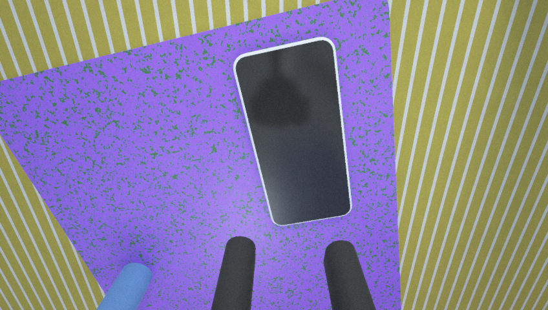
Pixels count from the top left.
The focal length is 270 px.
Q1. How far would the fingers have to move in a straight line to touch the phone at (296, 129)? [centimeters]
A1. 11.4

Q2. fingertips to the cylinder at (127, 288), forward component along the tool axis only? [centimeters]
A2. 8.3

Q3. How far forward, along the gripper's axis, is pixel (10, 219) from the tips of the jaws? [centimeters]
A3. 11.4

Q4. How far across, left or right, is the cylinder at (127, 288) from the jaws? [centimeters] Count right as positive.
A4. -14.8

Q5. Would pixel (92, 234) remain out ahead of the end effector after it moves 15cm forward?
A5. No.

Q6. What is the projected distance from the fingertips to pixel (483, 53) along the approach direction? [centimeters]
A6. 12.4

